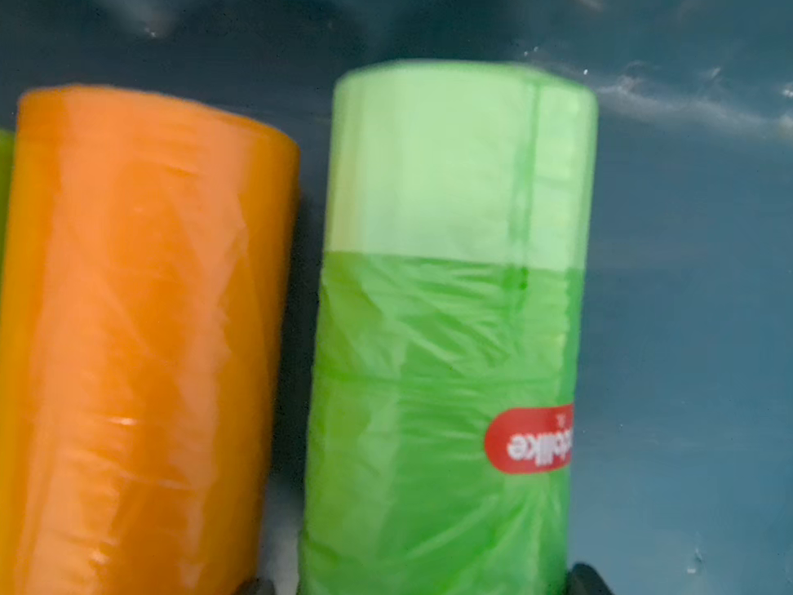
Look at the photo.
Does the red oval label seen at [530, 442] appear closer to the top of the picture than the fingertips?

yes

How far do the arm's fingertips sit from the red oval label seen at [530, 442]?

37 millimetres

